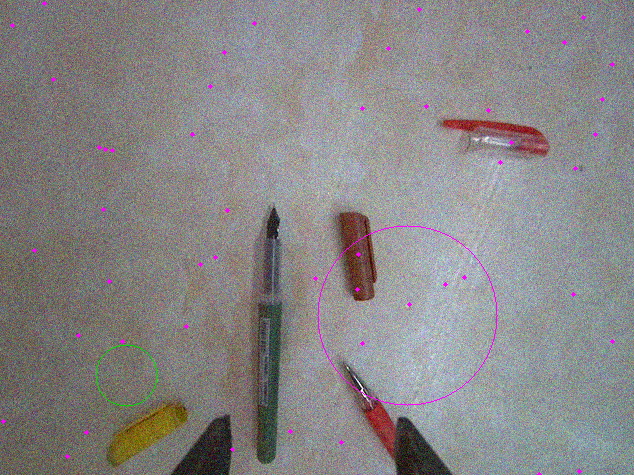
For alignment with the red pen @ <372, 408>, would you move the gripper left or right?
right

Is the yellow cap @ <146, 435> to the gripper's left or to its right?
left

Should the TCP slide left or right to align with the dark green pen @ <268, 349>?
left

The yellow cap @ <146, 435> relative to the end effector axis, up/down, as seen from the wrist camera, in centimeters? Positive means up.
-6.3

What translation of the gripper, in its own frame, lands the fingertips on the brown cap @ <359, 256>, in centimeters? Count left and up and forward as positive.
(-2.5, 1.7, 7.7)

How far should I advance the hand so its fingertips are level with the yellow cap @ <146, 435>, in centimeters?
4.4

